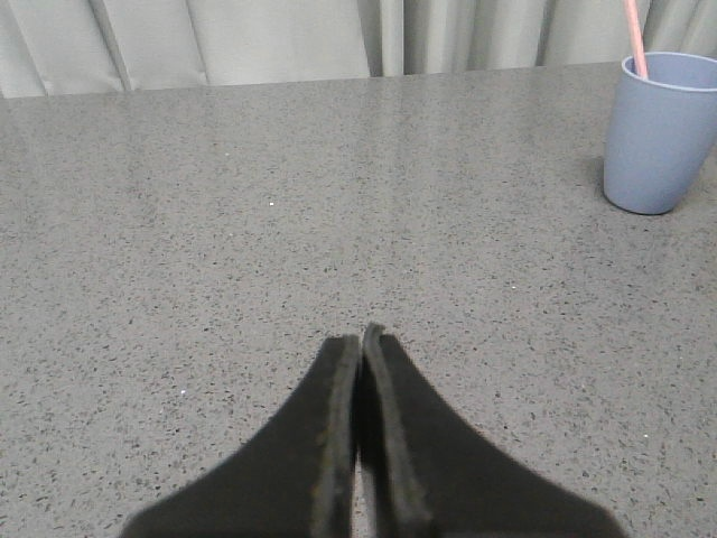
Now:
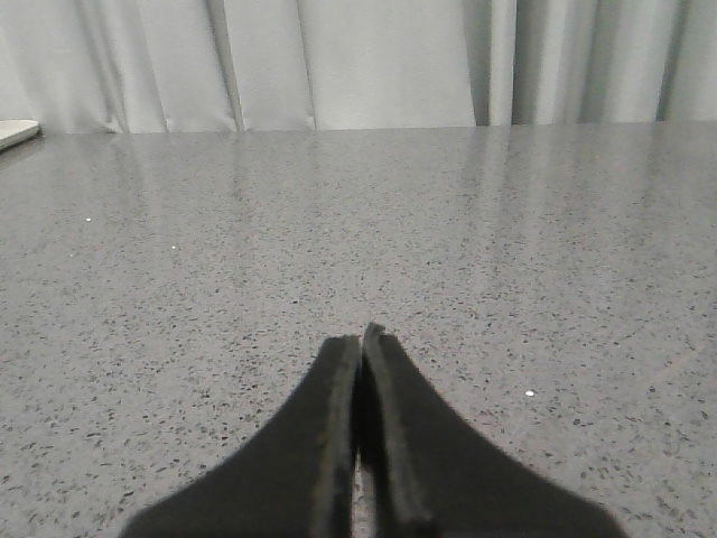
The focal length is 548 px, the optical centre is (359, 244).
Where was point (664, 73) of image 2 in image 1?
[544, 17]
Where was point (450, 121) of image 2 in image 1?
[345, 72]
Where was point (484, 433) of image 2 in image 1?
hidden
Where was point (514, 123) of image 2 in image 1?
[407, 73]
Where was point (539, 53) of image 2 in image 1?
[427, 0]
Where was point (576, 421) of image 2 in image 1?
hidden
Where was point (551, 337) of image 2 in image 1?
[424, 345]
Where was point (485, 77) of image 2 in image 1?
[377, 27]
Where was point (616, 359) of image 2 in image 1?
[472, 362]
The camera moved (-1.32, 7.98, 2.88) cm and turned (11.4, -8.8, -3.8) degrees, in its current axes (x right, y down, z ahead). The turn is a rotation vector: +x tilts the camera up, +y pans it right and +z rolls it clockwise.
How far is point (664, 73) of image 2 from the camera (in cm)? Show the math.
Match in image 1: (544, 17)
Lens distortion: small
With the camera's turn undone = (544, 17) rotated by (-11.4, 8.8, 3.8) degrees = (641, 141)
Disparity in y = 141 - 73 = 68 px
Pixels from centre = 141 - 244 = -103 px
Depth = (focal length × move down - pixels from centre × move ahead) / disparity = (548 × 7.98 - (-103) × 2.88) / 68 = (4373.04 - (-296.64)) / 68 = 4669.68 / 68 = 68.7 cm
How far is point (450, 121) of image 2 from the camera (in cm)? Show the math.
Match in image 1: (345, 72)
Lens distortion: small
With the camera's turn undone = (345, 72) rotated by (-11.4, 8.8, 3.8) degrees = (436, 187)
Disparity in y = 187 - 121 = 66 px
Pixels from centre = 187 - 244 = -57 px
Depth = (focal length × move down - pixels from centre × move ahead) / disparity = (548 × 7.98 - (-57) × 2.88) / 66 = (4373.04 - (-164.16)) / 66 = 4537.2 / 66 = 68.7 cm
